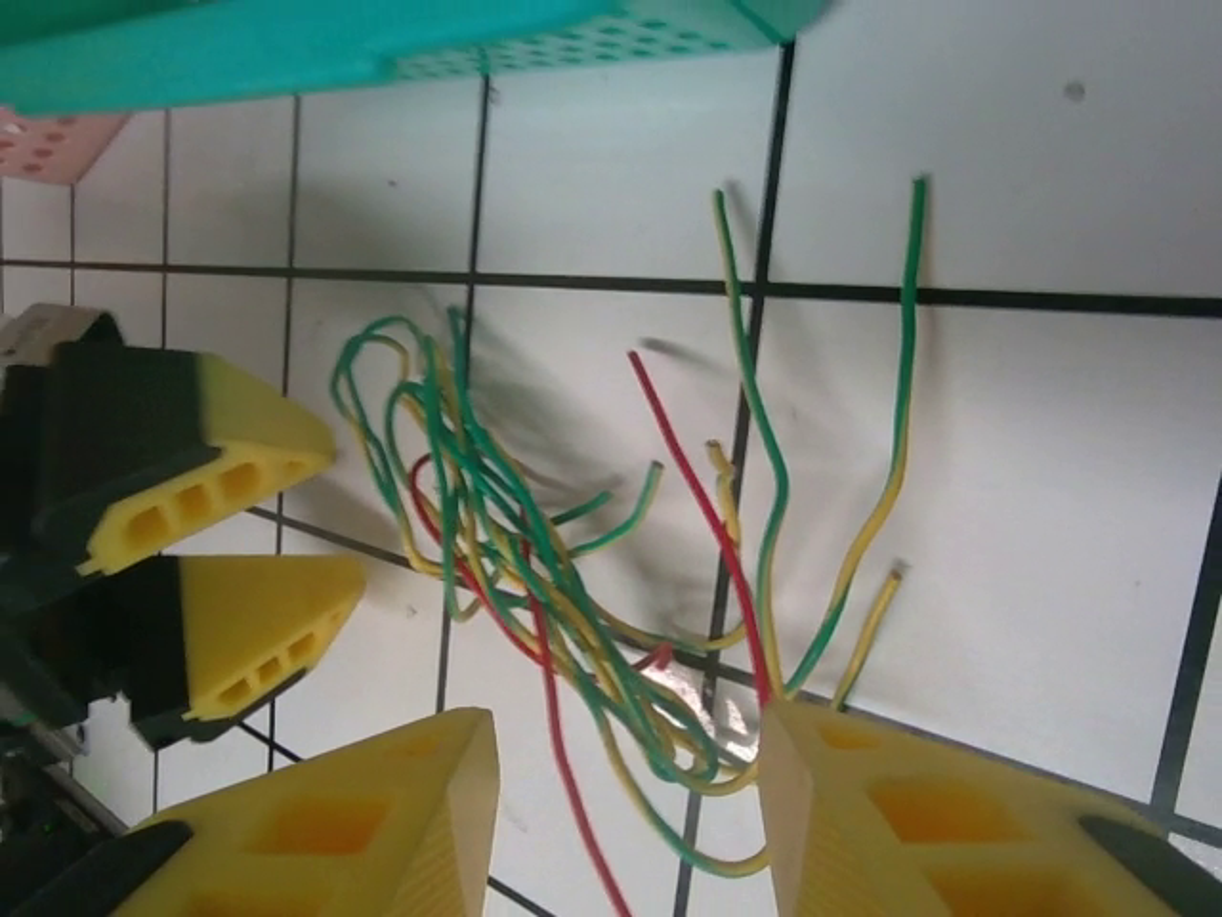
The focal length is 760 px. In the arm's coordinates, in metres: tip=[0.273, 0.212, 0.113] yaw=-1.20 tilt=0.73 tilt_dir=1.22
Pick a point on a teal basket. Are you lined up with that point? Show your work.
Teal basket: pixel (73, 56)
Going straight down, the gripper lands at: (851, 613)
Error right in the picture ≈ -0.134 m
Error up in the picture ≈ 0.125 m
Picture right, in the arm's axes = (cos(yaw), sin(yaw)) = (cos(-1.20), sin(-1.20)) = (0.362, -0.932)
Picture up, in the arm's axes = (-sin(yaw), cos(yaw)) = (0.932, 0.362)
Move = error right × picture right + error up × picture up = -0.134 × (0.362, -0.932) + 0.125 × (0.932, 0.362) = (0.068, 0.170) m
Goal = tip + move = (0.273, 0.212) + (0.068, 0.170) = (0.341, 0.382) m
Distance to move = √(0.068² + 0.170²) = 0.183 m
Lined up (within 0.02 m)? 0.183 ≥ 0.02, so no
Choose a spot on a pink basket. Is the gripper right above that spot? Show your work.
Pink basket: pixel (52, 151)
Going straight down, the gripper lands at: (851, 613)
Error right in the picture ≈ -0.375 m
Error up in the picture ≈ 0.191 m
Picture right, in the arm's axes = (cos(yaw), sin(yaw)) = (cos(-1.20), sin(-1.20)) = (0.362, -0.932)
Picture up, in the arm's axes = (-sin(yaw), cos(yaw)) = (0.932, 0.362)
Move = error right × picture right + error up × picture up = -0.375 × (0.362, -0.932) + 0.191 × (0.932, 0.362) = (0.042, 0.419) m
Goal = tip + move = (0.273, 0.212) + (0.042, 0.419) = (0.315, 0.631) m
Distance to move = √(0.042² + 0.419²) = 0.421 m
Lined up (within 0.02 m)? 0.421 ≥ 0.02, so no
